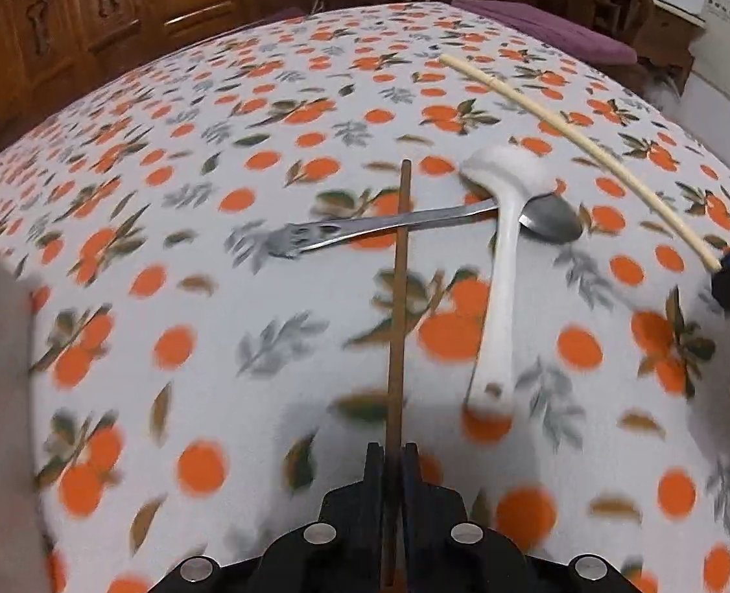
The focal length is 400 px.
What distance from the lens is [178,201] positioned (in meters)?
0.23

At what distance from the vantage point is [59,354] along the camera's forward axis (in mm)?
165

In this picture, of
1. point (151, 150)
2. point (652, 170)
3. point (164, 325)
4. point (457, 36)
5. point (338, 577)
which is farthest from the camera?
point (457, 36)

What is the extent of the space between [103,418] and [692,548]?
9.90 inches

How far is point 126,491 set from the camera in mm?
123

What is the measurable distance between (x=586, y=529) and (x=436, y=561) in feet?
0.26

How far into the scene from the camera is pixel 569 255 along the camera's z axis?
178 mm

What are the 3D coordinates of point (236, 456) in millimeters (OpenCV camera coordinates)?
(-47, 56, 131)

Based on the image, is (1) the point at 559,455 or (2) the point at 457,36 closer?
(1) the point at 559,455

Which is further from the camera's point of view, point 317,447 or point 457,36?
point 457,36

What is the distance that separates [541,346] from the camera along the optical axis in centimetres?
14.9

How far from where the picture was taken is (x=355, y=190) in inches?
8.39

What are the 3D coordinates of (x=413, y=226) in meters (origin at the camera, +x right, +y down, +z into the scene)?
(0.023, -0.035, 0.193)

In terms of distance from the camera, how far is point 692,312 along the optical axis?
0.15m

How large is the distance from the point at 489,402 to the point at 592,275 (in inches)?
3.52

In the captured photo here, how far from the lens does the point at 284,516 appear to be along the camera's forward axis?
0.383 ft

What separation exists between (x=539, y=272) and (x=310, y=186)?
13.0 cm
